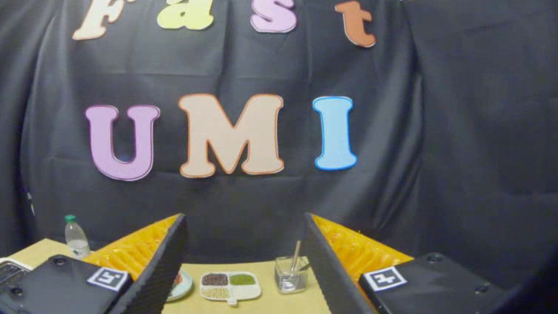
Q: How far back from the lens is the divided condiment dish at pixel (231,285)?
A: Approximately 575 millimetres.
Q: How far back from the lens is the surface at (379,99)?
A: Approximately 919 millimetres.
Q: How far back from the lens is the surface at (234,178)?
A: Approximately 830 millimetres.
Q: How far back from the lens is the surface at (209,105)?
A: Approximately 805 millimetres.
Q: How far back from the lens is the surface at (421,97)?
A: Approximately 916 millimetres.
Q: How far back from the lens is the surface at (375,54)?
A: Approximately 929 millimetres.
